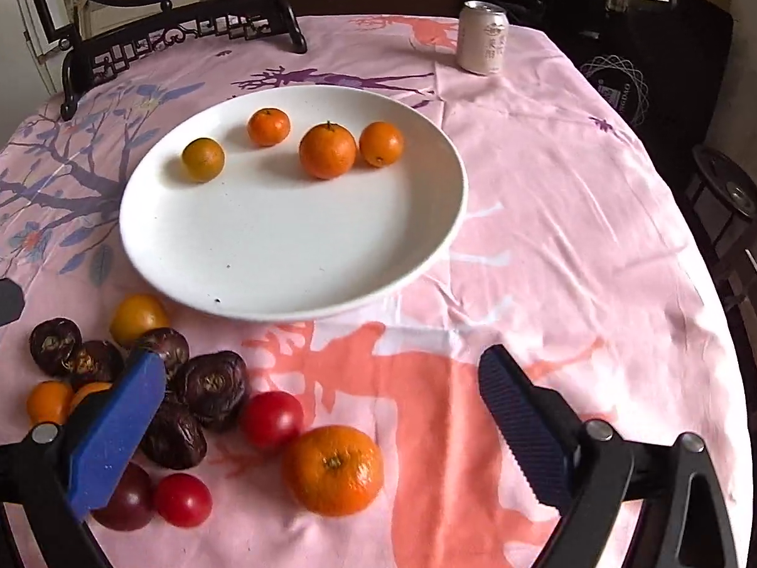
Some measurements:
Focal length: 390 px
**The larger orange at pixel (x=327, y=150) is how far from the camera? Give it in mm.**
281

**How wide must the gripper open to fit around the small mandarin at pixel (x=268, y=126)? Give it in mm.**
38

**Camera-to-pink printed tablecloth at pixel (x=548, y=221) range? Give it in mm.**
260

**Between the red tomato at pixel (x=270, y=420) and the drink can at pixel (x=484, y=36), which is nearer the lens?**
red tomato

